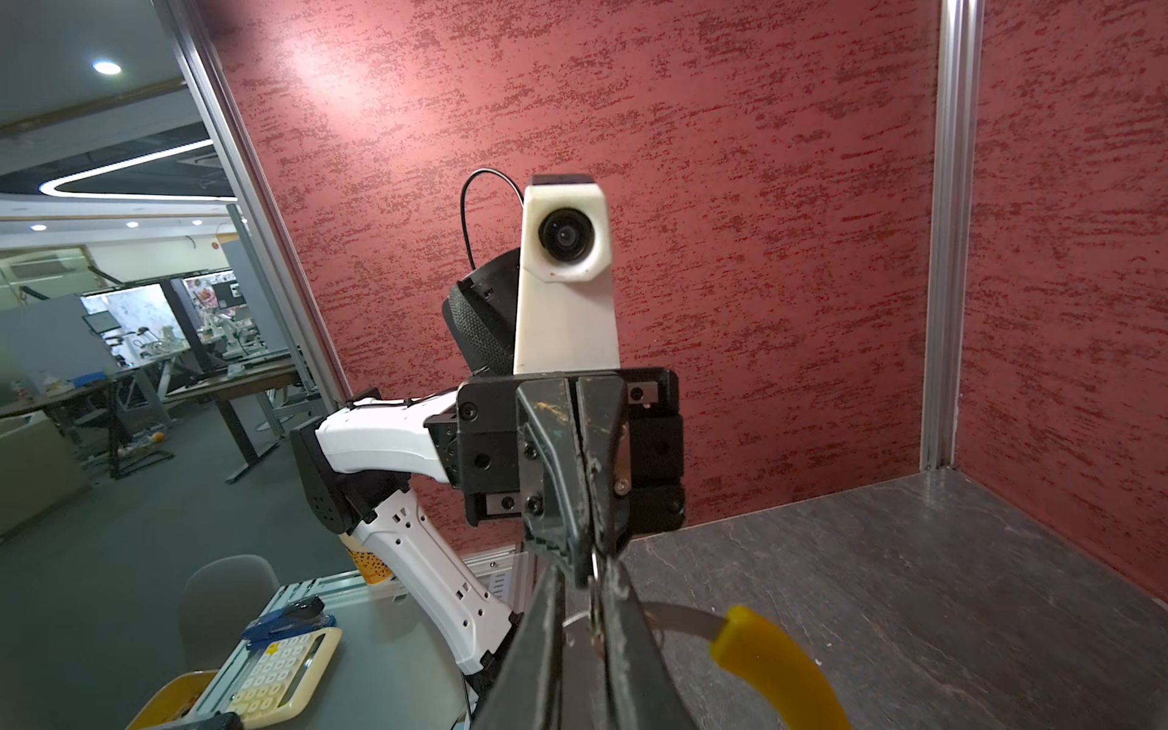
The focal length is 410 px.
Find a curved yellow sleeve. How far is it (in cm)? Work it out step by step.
Pixel: (772, 650)
Endpoints: (765, 696), (804, 652)
Size in pixels = √((804 − 765)² + (696 − 652)²) = 59 px
Actual size ≈ 1.5 cm
Depth = focal length × actual size ÷ size in pixels = 410 × 1.5 ÷ 59 = 10.4 cm
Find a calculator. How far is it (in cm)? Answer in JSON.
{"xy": [274, 695], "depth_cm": 59.4}
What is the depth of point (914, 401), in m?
0.754
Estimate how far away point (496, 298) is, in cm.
24.9
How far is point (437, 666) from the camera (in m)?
0.608
